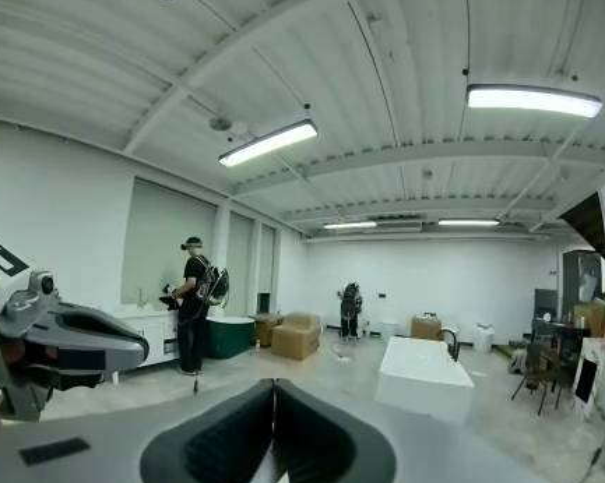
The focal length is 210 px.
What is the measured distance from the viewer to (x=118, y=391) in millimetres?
1350

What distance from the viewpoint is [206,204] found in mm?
3697

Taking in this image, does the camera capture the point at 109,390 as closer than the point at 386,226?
Yes

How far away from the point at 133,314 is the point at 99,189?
5.585 feet

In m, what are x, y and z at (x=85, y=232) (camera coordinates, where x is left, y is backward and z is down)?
(2.602, -1.823, -0.230)

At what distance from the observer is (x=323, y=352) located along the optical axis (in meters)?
3.707

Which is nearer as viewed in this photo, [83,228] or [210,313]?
[83,228]

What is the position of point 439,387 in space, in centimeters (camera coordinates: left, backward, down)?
(-110.1, -126.5, 106.3)

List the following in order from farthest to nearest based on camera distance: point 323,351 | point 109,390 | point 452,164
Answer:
point 323,351
point 452,164
point 109,390

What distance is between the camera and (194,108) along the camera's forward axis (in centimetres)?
191.9

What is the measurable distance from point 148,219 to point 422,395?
12.799 feet

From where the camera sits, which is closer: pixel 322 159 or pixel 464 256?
pixel 322 159

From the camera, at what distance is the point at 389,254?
17.918ft

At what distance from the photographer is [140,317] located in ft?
6.251

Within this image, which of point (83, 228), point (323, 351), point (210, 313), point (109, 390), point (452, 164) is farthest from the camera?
point (323, 351)

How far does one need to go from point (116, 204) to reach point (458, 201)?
18.136 ft

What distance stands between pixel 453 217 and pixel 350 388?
4.255m

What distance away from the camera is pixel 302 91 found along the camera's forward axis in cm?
183.4

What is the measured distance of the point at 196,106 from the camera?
75.06 inches

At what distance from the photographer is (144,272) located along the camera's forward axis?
258.2cm

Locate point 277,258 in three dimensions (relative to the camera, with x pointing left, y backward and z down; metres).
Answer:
(0.619, -5.209, 0.427)

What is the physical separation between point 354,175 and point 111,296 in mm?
3935

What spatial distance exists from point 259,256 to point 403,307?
3.844 meters
